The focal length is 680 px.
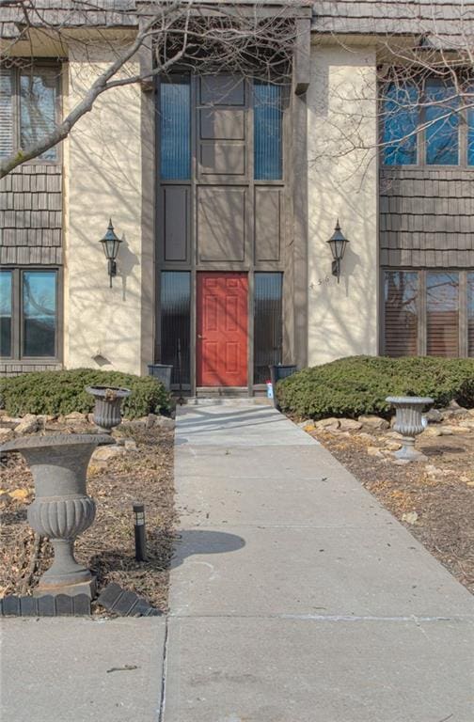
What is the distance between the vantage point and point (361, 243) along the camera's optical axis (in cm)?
1349

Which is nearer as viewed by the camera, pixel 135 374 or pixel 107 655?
pixel 107 655

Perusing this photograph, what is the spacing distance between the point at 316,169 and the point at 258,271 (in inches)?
90.7

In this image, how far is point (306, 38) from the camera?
12.9 meters

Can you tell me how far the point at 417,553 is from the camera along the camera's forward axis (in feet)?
16.5

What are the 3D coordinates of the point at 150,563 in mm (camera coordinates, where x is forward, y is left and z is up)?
(4680, 596, -1389)

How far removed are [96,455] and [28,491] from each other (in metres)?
1.60

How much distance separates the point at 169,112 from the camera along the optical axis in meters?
13.8

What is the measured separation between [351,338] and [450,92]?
5340mm

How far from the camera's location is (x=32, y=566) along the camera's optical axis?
4309mm

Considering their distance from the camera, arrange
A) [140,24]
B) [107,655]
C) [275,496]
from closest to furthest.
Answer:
[107,655], [275,496], [140,24]

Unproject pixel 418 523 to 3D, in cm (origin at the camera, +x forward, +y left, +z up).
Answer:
(578, -154, -137)

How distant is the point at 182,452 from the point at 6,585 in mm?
4525

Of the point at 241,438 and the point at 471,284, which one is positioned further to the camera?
the point at 471,284

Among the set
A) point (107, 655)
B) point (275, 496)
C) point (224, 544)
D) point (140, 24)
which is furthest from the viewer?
point (140, 24)

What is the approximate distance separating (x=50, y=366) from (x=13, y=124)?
481cm

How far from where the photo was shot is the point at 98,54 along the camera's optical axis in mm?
13156

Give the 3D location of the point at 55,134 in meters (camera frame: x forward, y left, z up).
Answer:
(7.43, 1.98, 2.46)

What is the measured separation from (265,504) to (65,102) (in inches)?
406

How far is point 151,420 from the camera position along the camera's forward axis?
1066cm

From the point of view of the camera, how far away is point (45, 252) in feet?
44.4

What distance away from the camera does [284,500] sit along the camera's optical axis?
6457 millimetres

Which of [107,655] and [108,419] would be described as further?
[108,419]
